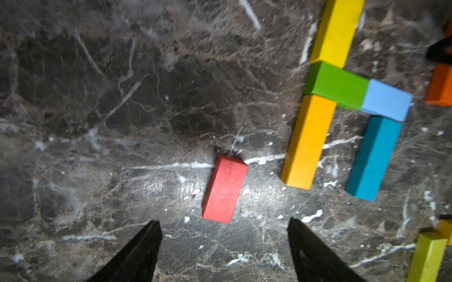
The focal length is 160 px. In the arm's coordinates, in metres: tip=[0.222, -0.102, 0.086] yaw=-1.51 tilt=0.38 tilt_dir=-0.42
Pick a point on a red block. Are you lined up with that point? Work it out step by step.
Red block: pixel (225, 189)
Spot straight below the gripper: (210, 182)
Offset right in the picture ≈ 0.015 m
Offset up in the picture ≈ -0.007 m
Picture right, in the arm's axes = (cos(yaw), sin(yaw)) = (cos(-1.51), sin(-1.51)) = (0.061, -0.998)
Picture up, in the arm's axes = (-sin(yaw), cos(yaw)) = (0.998, 0.061)
Move = offset right × picture right + offset up × picture up = 0.015 × (0.061, -0.998) + (-0.007) × (0.998, 0.061) = (-0.006, -0.015) m
Target = tip + move = (0.222, -0.102) + (-0.006, -0.015) = (0.216, -0.117) m
Distance to move = √((-0.006)² + (-0.015)²) = 0.016 m
Lined up (within 0.02 m)? 0.016 < 0.02, so yes
